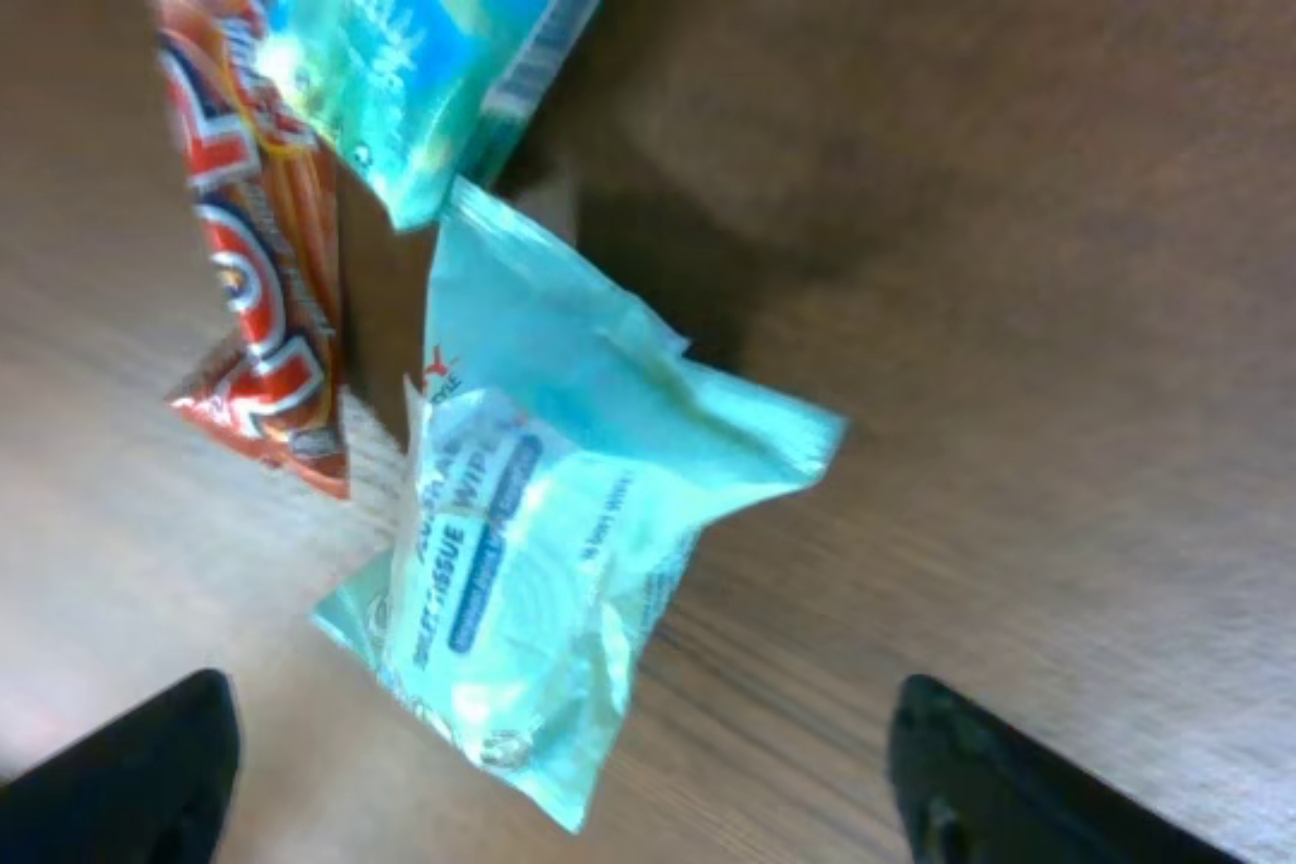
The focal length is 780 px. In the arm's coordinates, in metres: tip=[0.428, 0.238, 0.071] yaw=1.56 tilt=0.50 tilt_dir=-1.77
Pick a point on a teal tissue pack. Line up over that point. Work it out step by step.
Teal tissue pack: at (596, 445)
Going straight down, the gripper lands at: (684, 557)
Offset right in the image: about -0.012 m
Offset up in the image: about 0.022 m
Image right, in the arm's axes = (cos(yaw), sin(yaw)) = (cos(1.56), sin(1.56)) = (0.011, 1.000)
Image up, in the arm's axes = (-sin(yaw), cos(yaw)) = (-1.000, 0.011)
Move = offset right * image right + offset up * image up = -0.012 * (0.011, 1.000) + 0.022 * (-1.000, 0.011) = (-0.022, -0.012) m
New position = tip + move = (0.428, 0.238) + (-0.022, -0.012) = (0.406, 0.226) m
Distance to move = sqrt((-0.022)^2 + (-0.012)^2) = 0.025 m
Lined up before moving (within 0.02 m)? 0.025 >= 0.02, so no
